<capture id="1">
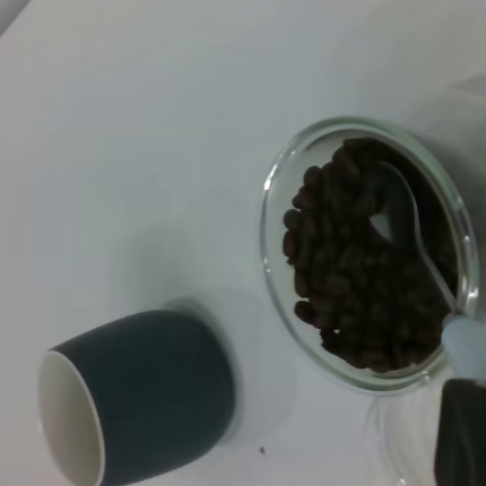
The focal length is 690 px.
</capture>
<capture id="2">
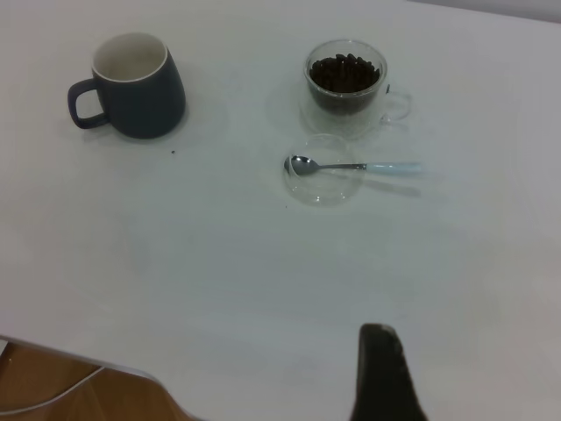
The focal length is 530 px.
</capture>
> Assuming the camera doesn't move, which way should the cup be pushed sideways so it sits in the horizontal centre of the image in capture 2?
right
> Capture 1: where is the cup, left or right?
left
